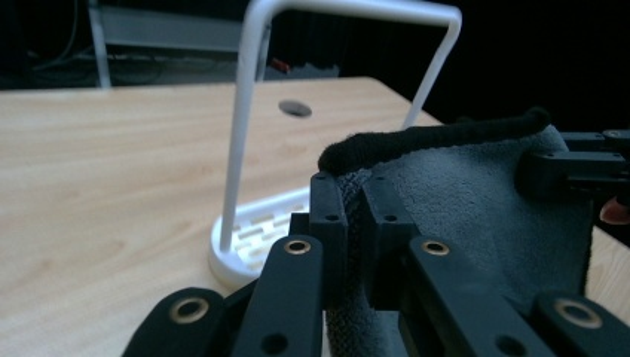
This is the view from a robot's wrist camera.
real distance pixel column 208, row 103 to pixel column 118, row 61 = 1681 mm
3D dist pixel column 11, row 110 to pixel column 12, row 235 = 168 mm
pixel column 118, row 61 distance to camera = 1720 mm
